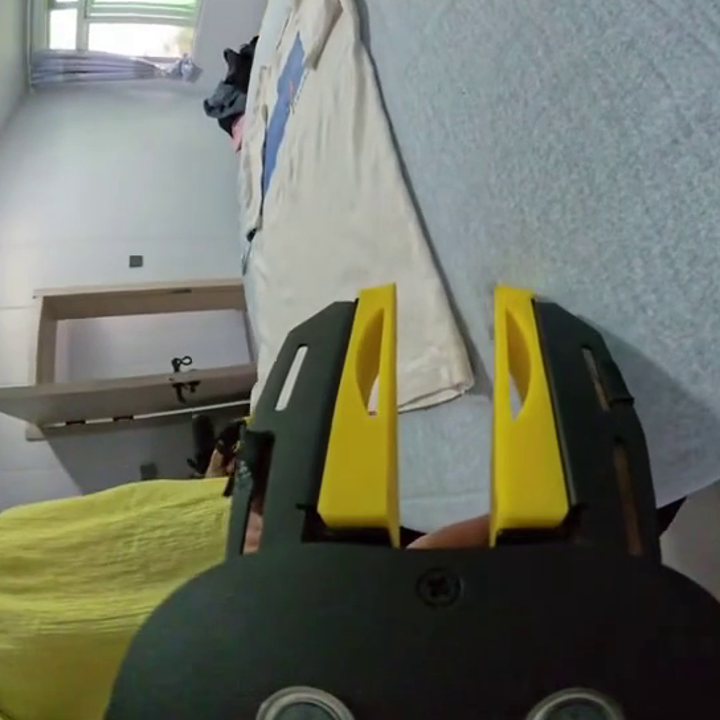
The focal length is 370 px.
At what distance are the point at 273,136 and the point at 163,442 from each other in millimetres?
2333

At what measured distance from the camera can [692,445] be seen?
9.2 cm

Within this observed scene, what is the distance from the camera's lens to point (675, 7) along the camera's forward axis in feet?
0.18

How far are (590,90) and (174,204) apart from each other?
347.7 centimetres

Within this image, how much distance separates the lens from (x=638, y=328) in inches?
4.21

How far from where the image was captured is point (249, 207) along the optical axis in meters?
0.80

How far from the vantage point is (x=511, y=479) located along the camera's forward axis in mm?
65

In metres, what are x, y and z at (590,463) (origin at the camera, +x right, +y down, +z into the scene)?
(0.045, 0.022, 0.063)

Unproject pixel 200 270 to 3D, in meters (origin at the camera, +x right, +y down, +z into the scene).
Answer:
(-1.300, -0.664, 2.818)

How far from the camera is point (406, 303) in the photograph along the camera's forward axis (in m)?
0.24

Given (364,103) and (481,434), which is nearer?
(481,434)

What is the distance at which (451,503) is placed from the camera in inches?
9.18

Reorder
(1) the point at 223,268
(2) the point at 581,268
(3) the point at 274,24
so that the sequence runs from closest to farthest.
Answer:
(2) the point at 581,268 < (3) the point at 274,24 < (1) the point at 223,268

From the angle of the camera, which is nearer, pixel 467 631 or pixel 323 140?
pixel 467 631

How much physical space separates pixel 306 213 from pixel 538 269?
341 mm

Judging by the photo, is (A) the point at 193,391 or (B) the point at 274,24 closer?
(B) the point at 274,24

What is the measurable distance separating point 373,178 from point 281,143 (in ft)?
1.15

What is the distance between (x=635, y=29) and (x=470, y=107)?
0.10m

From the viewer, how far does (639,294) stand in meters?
0.10

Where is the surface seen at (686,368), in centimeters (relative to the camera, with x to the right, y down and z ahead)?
(10.8, 0.7, 9.2)

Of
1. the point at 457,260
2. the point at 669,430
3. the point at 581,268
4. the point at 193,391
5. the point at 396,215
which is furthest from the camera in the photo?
the point at 193,391

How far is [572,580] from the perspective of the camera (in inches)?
1.76
